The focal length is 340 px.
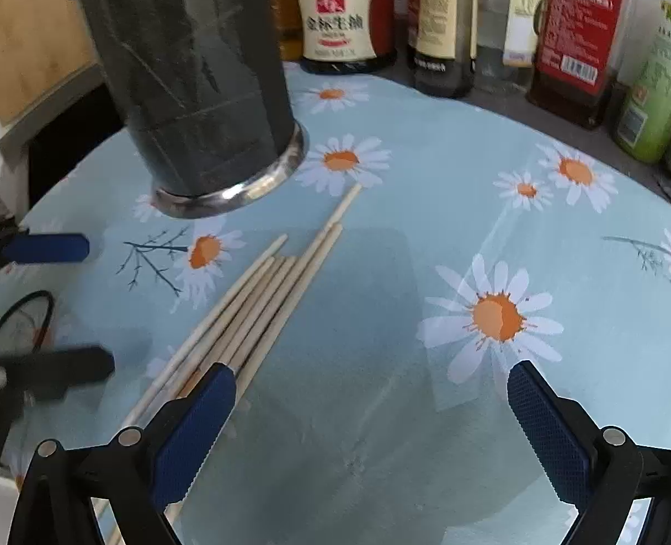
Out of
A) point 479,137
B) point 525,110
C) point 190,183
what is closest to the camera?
point 190,183

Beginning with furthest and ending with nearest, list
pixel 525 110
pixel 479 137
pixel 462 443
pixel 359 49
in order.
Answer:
pixel 359 49
pixel 525 110
pixel 479 137
pixel 462 443

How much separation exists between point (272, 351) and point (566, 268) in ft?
0.483

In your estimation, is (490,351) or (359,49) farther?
(359,49)

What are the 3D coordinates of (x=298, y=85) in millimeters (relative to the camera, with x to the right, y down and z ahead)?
(-39, -177, 288)

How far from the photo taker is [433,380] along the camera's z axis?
124mm

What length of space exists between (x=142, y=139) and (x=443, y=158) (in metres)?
0.183

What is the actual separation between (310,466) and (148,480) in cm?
6.6

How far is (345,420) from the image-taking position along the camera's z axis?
0.119 meters

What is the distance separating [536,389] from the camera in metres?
0.085

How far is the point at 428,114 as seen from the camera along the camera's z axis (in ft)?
0.765

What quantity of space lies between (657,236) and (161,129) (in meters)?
0.303

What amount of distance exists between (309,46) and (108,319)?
0.947 feet

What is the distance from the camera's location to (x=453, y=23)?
19.4 centimetres

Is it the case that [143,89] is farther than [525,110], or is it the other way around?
[525,110]

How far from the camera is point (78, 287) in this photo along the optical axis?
0.579 ft

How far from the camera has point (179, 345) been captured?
14.6 centimetres

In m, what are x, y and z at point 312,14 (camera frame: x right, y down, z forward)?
(-0.027, -0.234, 0.243)

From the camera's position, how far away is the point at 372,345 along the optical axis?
136 mm

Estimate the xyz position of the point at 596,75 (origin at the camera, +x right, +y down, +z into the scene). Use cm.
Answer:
(20.2, -15.8, 17.4)

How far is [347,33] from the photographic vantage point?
253mm

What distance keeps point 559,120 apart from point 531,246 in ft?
0.543

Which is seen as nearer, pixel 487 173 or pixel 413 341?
pixel 413 341
